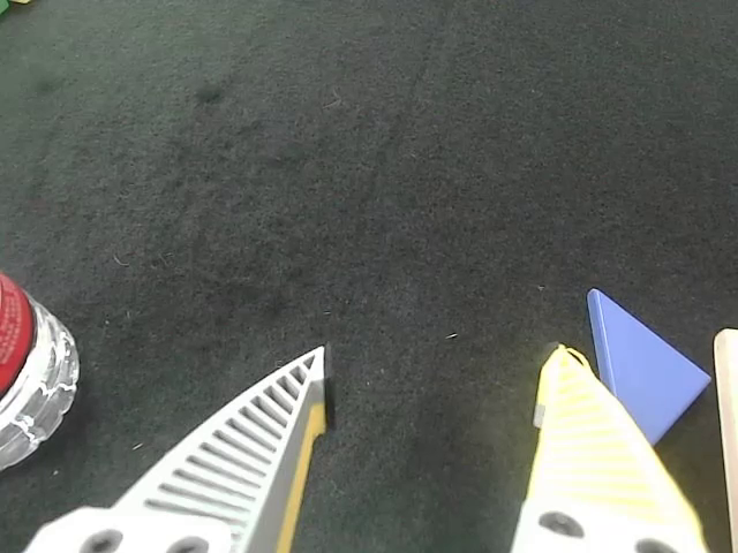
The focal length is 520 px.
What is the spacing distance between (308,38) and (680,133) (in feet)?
0.66

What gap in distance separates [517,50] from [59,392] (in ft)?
0.88

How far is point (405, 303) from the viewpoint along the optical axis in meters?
0.20

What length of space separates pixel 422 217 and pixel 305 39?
144mm

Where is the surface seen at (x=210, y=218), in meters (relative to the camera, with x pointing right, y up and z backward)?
(-0.069, 0.026, -0.226)

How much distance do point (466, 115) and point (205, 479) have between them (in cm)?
21.7

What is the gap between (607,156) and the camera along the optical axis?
0.785ft

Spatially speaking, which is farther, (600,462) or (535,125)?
(535,125)

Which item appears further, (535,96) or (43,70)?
(43,70)

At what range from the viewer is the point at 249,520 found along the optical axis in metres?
0.08

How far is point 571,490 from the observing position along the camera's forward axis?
8.9 centimetres

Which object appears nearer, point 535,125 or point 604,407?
point 604,407

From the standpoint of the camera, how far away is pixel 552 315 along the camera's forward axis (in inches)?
7.70

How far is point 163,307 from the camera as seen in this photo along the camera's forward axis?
0.20 meters

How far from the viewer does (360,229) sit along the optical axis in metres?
0.22

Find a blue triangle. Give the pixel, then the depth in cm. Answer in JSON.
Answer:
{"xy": [642, 363], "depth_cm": 17.5}

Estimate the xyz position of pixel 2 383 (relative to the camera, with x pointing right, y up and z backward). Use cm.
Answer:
(-10.3, -3.0, -14.7)

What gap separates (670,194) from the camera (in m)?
0.23
